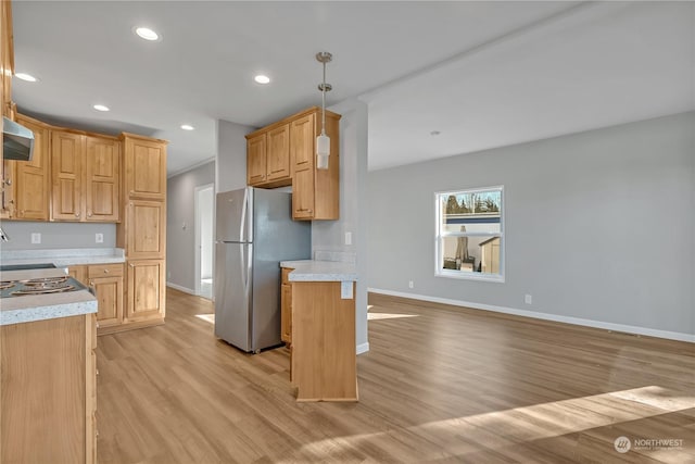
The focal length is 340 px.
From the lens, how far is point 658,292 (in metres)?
3.98

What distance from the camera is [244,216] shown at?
11.2 ft

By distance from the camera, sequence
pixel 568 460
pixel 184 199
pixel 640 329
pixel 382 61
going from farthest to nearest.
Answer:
pixel 184 199, pixel 640 329, pixel 382 61, pixel 568 460

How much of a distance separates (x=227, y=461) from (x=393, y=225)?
5442mm

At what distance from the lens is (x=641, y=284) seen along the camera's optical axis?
4090 mm

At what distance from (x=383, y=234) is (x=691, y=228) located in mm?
4436

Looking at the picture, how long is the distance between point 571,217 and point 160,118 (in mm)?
5398

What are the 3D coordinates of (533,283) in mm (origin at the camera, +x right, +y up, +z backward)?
(2677, -734, -4957)

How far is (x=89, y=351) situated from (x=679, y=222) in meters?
5.41

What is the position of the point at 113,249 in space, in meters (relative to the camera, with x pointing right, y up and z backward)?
(-3.08, -0.23, -4.54)

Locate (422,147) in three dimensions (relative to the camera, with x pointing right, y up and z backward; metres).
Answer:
(1.17, 1.32, -5.36)

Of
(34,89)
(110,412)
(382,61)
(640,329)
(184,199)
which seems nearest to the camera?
(110,412)

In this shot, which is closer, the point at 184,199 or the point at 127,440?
the point at 127,440

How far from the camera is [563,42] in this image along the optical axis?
2500mm

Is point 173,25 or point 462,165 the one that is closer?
point 173,25

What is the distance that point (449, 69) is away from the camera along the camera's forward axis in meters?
2.81

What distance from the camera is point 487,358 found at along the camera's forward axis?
10.9ft

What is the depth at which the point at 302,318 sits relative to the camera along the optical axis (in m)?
2.51

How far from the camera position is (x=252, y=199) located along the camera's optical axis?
3422mm

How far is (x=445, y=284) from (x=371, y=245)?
1861 millimetres

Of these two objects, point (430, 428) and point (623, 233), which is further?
point (623, 233)

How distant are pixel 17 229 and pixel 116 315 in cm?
142

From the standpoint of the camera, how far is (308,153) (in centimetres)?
347
